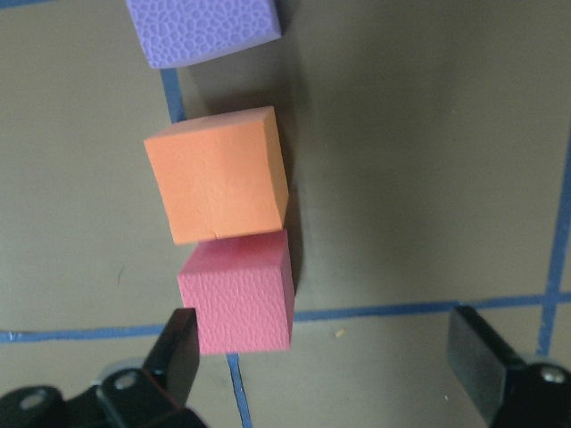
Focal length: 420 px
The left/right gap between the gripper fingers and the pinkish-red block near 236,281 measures 45 mm left.
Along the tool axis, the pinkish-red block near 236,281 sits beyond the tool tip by 76 mm.
